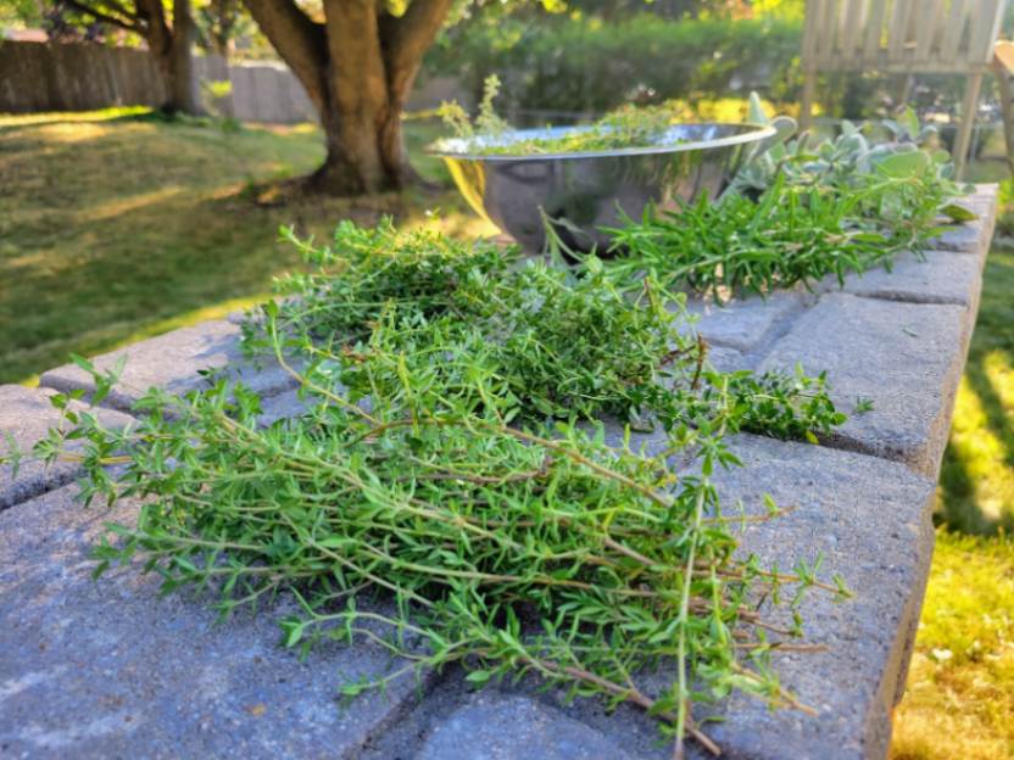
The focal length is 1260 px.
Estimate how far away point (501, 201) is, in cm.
101.7
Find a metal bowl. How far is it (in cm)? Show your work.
Position in the image: (594, 179)
Edges: (462, 194), (774, 130)
Size in pixels = √((774 - 462)² + (194 - 130)²) = 318 px
Physical size ≈ 25.3 cm
Depth = focal length · physical size / size in pixels = 1260 · 25.3 / 318 = 100.2 cm
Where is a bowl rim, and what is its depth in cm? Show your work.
Position in the image: (623, 151)
Edges: (425, 151), (774, 132)
Size in pixels = √((774 - 425)² + (151 - 132)²) = 350 px
Physical size ≈ 28.8 cm
Depth = focal length · physical size / size in pixels = 1260 · 28.8 / 350 = 103.7 cm
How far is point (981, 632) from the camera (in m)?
0.992
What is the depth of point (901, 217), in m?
1.039
